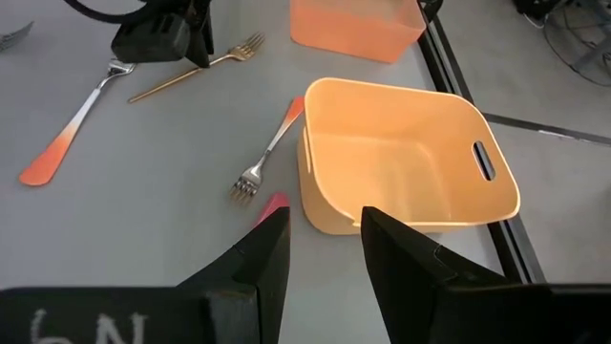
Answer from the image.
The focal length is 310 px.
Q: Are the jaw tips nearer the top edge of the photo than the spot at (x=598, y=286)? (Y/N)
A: Y
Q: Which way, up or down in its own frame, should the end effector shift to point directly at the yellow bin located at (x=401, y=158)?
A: down
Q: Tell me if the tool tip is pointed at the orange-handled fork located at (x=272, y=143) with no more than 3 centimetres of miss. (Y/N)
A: N
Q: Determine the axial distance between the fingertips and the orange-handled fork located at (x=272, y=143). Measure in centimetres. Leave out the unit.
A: 22.9
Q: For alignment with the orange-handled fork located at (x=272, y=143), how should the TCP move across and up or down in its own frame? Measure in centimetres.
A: left by 4.7 / down by 3.4
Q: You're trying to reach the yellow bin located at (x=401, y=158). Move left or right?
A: right
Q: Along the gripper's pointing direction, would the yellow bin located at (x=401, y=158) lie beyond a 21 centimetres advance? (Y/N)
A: Y
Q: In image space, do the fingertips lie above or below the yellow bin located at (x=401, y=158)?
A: below
